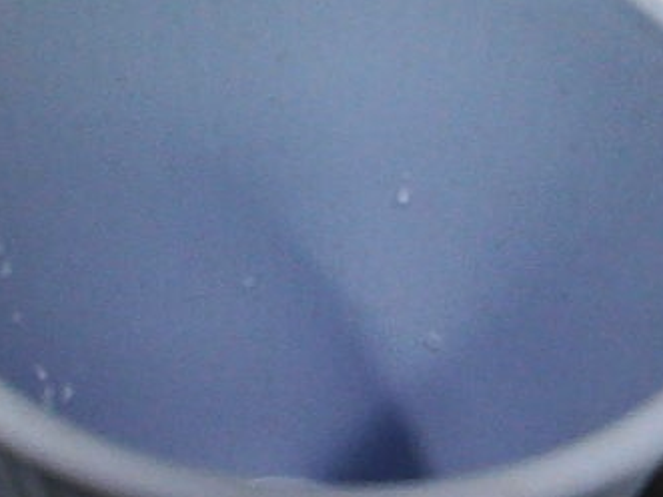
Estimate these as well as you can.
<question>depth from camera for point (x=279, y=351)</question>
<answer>0.157 m</answer>
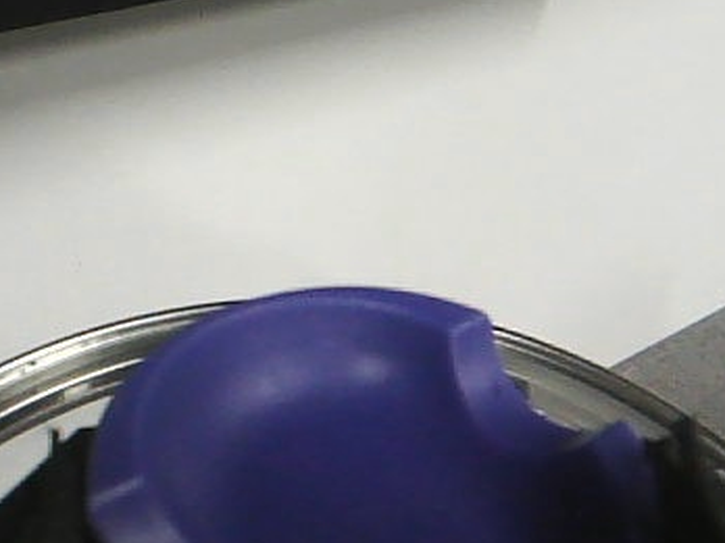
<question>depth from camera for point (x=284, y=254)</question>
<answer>0.471 m</answer>
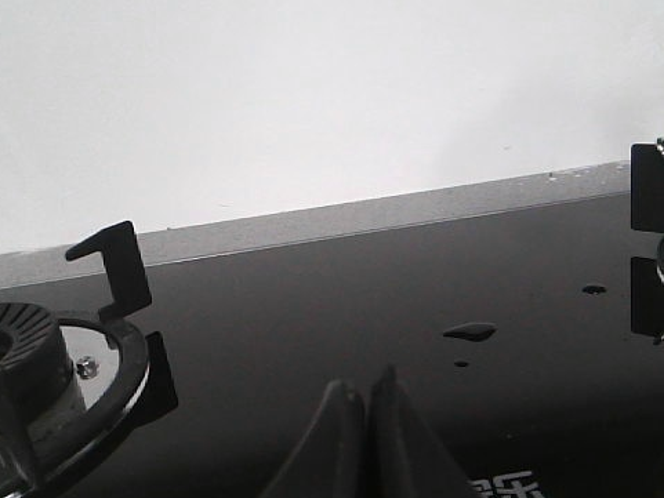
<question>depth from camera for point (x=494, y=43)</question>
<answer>0.531 m</answer>
